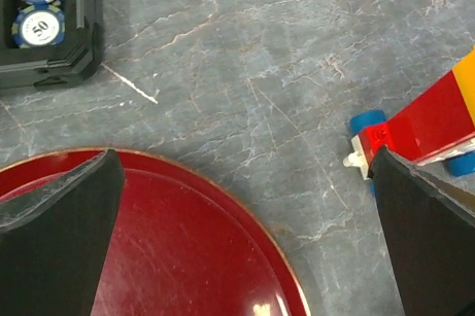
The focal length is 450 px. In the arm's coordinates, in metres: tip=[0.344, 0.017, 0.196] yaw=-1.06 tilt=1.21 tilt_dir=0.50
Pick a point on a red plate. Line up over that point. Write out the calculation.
Red plate: pixel (200, 294)
Where the gripper would land: (242, 210)
Offset right in the picture ≈ -0.029 m
Offset up in the picture ≈ -0.056 m
Picture right, in the arm's axes = (cos(yaw), sin(yaw)) = (cos(-1.06), sin(-1.06)) = (0.489, -0.872)
Picture up, in the arm's axes = (-sin(yaw), cos(yaw)) = (0.872, 0.489)
Move = offset right × picture right + offset up × picture up = -0.029 × (0.489, -0.872) + (-0.056) × (0.872, 0.489) = (-0.063, -0.002) m
Target = tip + move = (0.344, 0.017) + (-0.063, -0.002) = (0.281, 0.015) m
Distance to move = √((-0.063)² + (-0.002)²) = 0.063 m
Lined up before the move (within 0.02 m)? 0.063 ≥ 0.02, so no
